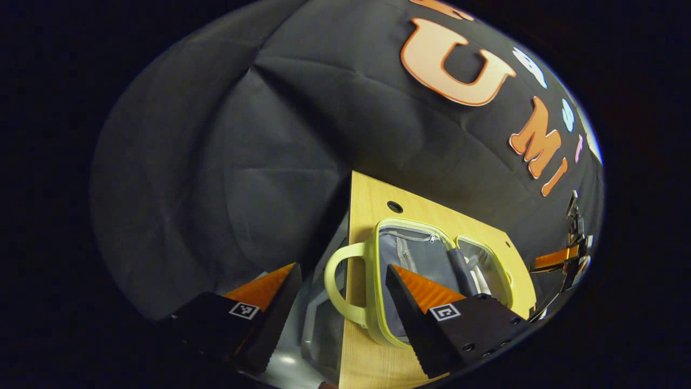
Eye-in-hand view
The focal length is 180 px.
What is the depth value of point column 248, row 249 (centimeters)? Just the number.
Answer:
60.8
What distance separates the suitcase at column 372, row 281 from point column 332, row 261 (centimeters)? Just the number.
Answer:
6.4
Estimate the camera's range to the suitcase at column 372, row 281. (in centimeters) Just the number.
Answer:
19.9
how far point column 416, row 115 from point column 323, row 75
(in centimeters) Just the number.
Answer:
28.0
